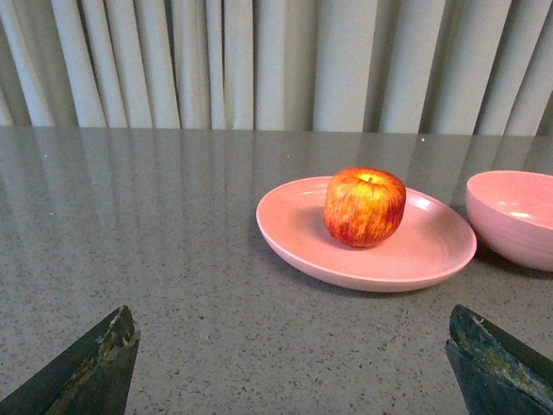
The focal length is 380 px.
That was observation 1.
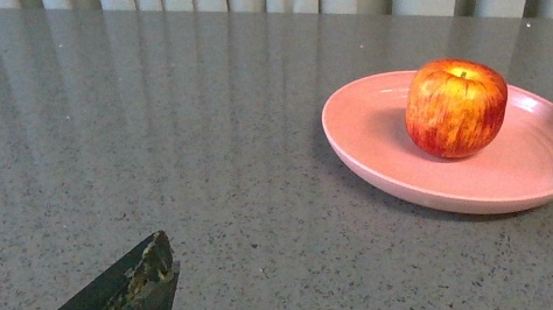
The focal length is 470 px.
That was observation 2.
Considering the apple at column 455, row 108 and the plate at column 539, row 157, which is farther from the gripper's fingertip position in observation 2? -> The plate
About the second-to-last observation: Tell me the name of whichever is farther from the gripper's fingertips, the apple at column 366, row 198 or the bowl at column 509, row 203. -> The bowl
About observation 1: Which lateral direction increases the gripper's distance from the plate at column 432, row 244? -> Left
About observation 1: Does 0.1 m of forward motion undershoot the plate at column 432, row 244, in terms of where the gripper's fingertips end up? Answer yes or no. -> Yes
